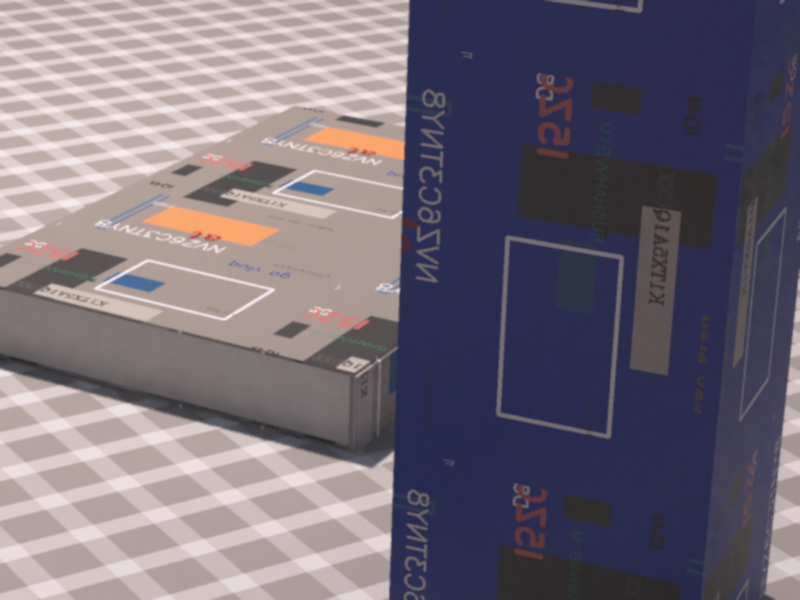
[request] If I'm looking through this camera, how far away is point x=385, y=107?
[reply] 88.8cm.
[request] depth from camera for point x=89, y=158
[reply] 81.8cm.
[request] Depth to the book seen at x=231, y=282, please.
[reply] 64.6cm.
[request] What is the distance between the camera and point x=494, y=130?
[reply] 44.8cm.
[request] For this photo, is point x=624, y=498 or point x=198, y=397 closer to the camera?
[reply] Point x=624, y=498.
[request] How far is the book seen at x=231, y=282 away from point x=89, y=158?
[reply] 18.9cm.
